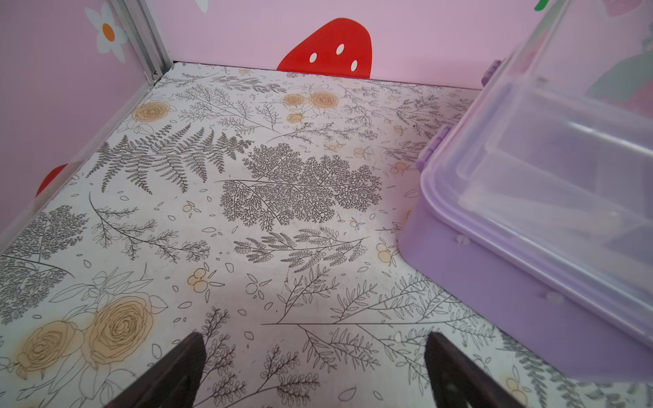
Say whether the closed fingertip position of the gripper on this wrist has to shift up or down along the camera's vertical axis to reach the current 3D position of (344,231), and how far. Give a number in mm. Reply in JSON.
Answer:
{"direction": "up", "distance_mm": 36}

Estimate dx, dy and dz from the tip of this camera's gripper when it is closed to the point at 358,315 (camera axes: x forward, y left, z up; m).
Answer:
(0.067, -0.030, -0.016)

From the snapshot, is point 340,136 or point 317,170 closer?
point 317,170

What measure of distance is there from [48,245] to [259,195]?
166 mm

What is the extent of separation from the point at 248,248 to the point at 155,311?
0.236 feet

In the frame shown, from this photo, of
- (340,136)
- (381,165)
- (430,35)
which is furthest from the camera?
(430,35)

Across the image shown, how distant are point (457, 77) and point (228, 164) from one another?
387 millimetres

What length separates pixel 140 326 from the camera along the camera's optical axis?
0.151 meters

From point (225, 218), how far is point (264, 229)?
36 millimetres

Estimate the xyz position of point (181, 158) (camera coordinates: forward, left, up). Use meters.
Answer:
(0.239, 0.142, 0.054)

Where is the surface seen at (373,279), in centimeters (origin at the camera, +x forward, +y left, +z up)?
(17.6, -4.3, -4.7)

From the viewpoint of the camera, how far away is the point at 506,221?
115mm

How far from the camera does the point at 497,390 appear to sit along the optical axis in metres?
0.064

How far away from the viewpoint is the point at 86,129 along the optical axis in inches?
11.55

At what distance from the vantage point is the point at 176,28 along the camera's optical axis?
0.353 metres

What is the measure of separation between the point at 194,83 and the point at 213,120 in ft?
0.306

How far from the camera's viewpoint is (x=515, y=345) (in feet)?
0.509

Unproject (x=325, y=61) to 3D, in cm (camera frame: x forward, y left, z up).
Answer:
(37.4, -1.5, 23.4)

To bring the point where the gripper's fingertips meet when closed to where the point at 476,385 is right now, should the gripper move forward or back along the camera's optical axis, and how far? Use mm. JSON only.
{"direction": "back", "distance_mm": 29}

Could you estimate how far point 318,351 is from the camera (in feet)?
0.485

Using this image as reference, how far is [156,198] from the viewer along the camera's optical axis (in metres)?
0.210

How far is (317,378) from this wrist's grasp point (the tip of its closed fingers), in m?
0.063

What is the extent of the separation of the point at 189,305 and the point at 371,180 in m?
0.187

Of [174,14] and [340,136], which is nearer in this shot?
[340,136]

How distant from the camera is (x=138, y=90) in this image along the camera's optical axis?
367mm

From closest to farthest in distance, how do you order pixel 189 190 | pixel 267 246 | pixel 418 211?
pixel 418 211 < pixel 267 246 < pixel 189 190
